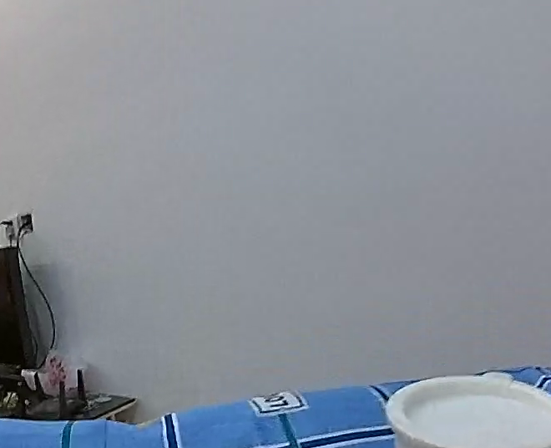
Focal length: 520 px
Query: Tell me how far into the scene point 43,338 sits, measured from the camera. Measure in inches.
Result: approx. 66.6 in
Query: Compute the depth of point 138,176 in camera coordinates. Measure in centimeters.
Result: approx. 151.0 cm
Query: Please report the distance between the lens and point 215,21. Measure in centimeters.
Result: approx. 137.3 cm
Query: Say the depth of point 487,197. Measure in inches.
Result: approx. 42.8 in
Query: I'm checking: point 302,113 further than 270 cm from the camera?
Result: no
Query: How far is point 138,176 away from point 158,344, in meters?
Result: approx. 0.516 m
